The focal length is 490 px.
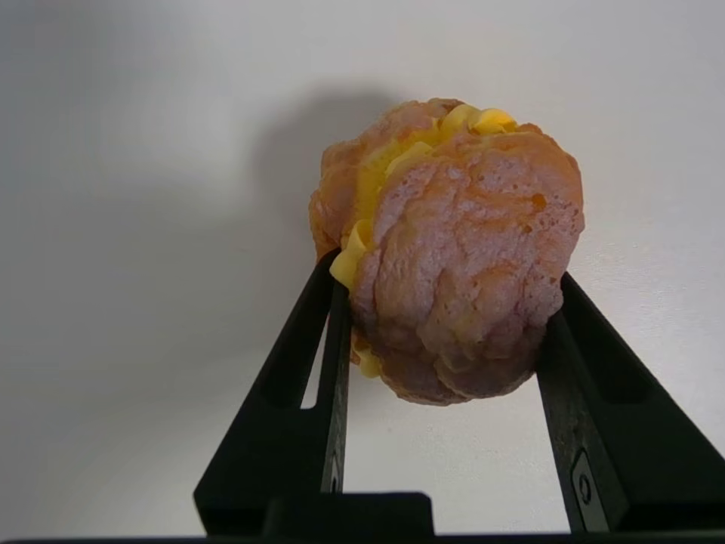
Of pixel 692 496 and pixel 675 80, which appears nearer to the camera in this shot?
pixel 692 496

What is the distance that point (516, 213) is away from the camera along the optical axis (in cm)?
9.3

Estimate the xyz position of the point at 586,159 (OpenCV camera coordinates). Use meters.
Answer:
(0.077, -0.039, 0.163)

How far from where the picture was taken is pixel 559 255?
0.306 ft

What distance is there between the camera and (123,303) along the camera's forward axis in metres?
0.17

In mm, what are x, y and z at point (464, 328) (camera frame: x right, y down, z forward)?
(20, 11, 93)

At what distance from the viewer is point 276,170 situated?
16.6cm

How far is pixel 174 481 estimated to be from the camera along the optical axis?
0.589ft

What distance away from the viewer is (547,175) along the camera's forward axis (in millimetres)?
93

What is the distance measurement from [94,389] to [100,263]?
0.145ft

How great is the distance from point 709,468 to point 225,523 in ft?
0.22

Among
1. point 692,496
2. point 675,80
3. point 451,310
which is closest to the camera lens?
point 692,496

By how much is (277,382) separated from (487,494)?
12.5 cm

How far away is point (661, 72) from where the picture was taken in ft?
0.53

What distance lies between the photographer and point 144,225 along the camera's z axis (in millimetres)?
168

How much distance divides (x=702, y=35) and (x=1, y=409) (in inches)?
10.84

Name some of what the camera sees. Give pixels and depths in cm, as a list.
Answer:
- bun [458,272]: 9.3 cm

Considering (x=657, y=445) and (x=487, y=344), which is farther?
(x=487, y=344)
